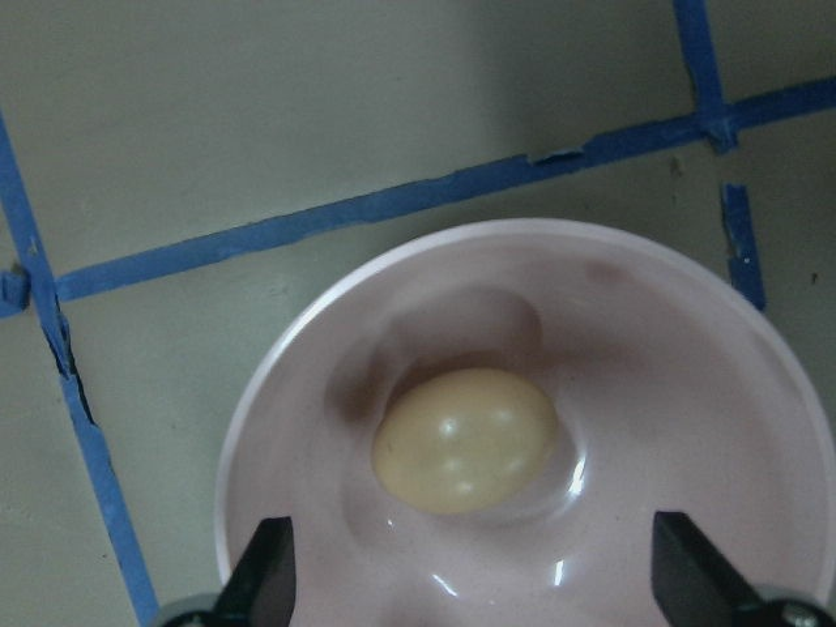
**Question:** Which way do you shift the gripper sideways to widen the gap between it and the pink bowl at pixel x=689, y=408?
**Answer:** left

**Question:** Does 3 centimeters of forward motion undershoot the egg, in terms of where the gripper's fingertips end up?
**Answer:** no

**Question:** The pink bowl at pixel x=689, y=408 stays where it is. Does the egg need to be moved left or right to reach it?
**Answer:** right

